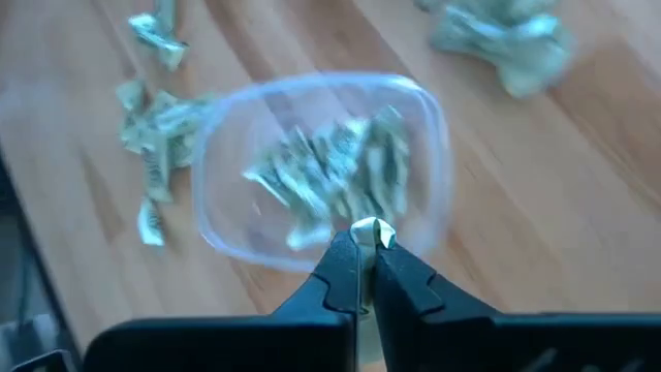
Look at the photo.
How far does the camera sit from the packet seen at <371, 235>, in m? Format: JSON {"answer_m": 0.103}
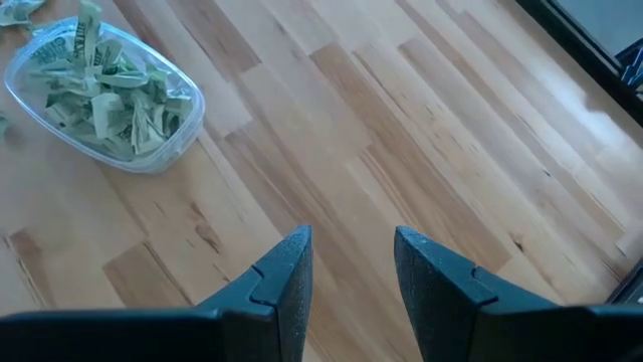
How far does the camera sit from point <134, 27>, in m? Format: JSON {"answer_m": 0.331}
